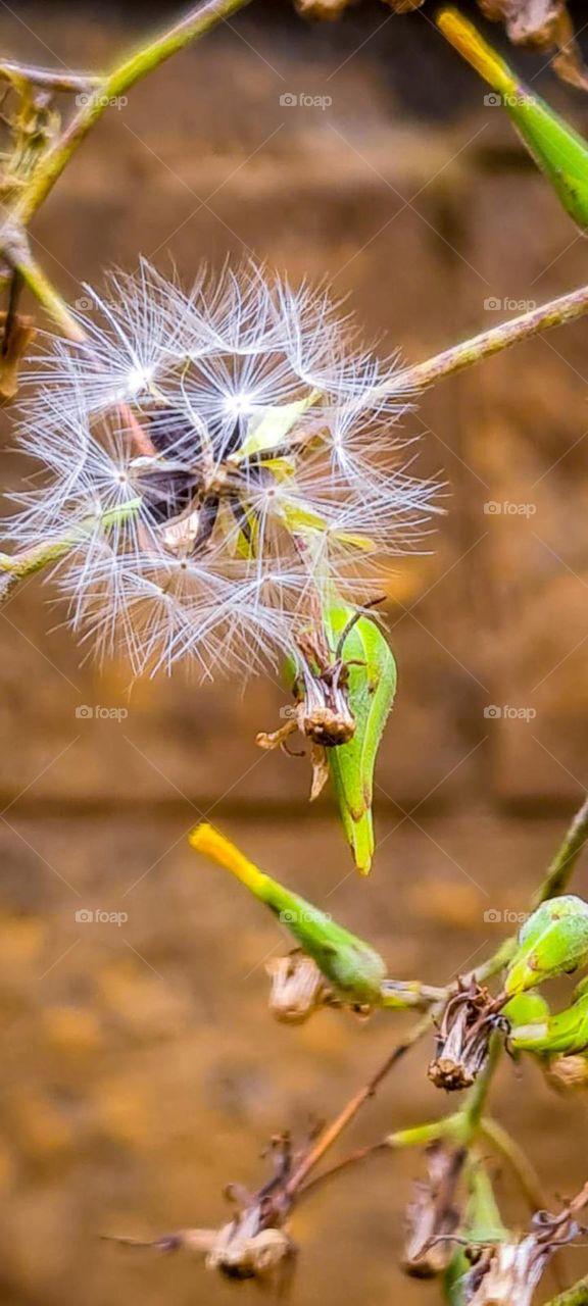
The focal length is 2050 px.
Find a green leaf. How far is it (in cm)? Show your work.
Position in the image: (368, 726)
Endpoints: (359, 872), (362, 616)
Apparent size = √((362 - 359)² + (872 - 616)²) = 256 px
True size ≈ 1.3 cm
Depth = focal length · true size / apparent size = 2050 · 1.3 / 256 = 10.4 cm
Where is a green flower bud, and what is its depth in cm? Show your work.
Position in the image: (304, 923)
Endpoints: (197, 826), (378, 992)
Apparent size = √((378 - 197)² + (992 - 826)²) = 246 px
True size ≈ 1.3 cm
Depth = focal length · true size / apparent size = 2050 · 1.3 / 246 = 10.8 cm
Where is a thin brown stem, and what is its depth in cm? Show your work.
Position in the image: (358, 1102)
Endpoints: (288, 1192), (437, 1007)
Apparent size = √((437 - 288)² + (1192 - 1007)²) = 238 px
True size ≈ 1.3 cm
Depth = focal length · true size / apparent size = 2050 · 1.3 / 238 = 11.2 cm
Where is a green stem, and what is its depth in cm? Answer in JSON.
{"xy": [515, 1161], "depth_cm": 12.0}
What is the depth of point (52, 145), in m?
0.106
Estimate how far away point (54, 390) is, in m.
0.115
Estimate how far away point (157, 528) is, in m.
0.099
